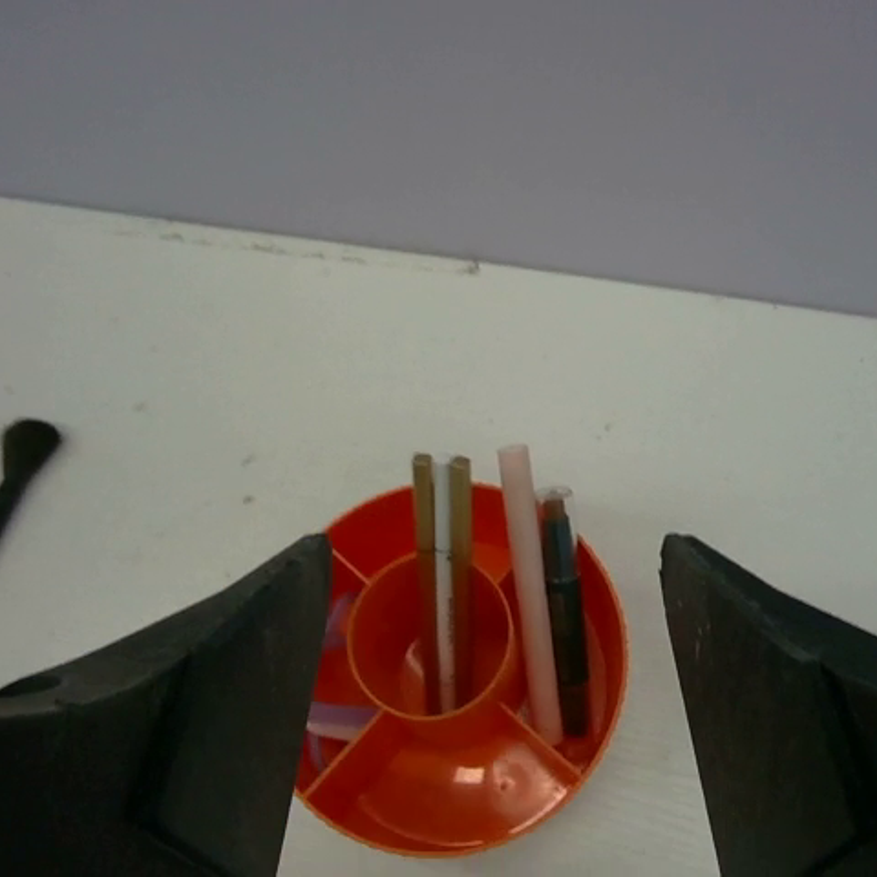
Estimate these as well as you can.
- If a laser pointer's dot moved from the orange compartmented cup near (454, 784) to the black brush near (28, 439) on a screen displaying this picture, would it travel left or right?
- left
- From the camera's angle, does the orange compartmented cup near (454, 784) head right if it's pushed at the black brush near (28, 439)?
- no
